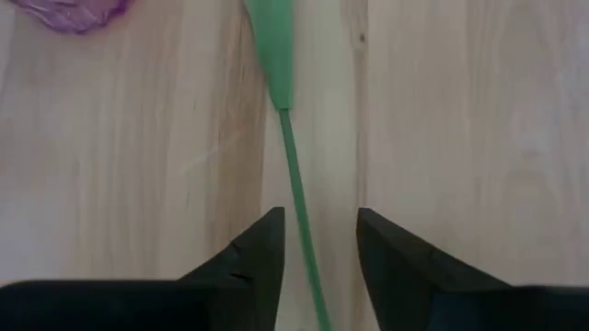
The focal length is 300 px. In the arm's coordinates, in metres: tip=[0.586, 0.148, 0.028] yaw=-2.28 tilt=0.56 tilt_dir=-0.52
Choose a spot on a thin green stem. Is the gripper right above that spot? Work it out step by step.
Thin green stem: pixel (293, 165)
Spot straight below the gripper: (325, 218)
Offset right in the picture ≈ -0.013 m
Offset up in the picture ≈ 0.023 m
Picture right, in the arm's axes = (cos(yaw), sin(yaw)) = (cos(-2.28), sin(-2.28)) = (-0.651, -0.759)
Picture up, in the arm's axes = (-sin(yaw), cos(yaw)) = (0.759, -0.651)
Move = offset right · picture right + offset up · picture up = -0.013 · (-0.651, -0.759) + 0.023 · (0.759, -0.651) = (0.026, -0.005) m
Goal = tip + move = (0.586, 0.148) + (0.026, -0.005) = (0.612, 0.143) m
Distance to move = √(0.026² + (-0.005)²) = 0.026 m
Lined up (within 0.02 m)? 0.026 ≥ 0.02, so no
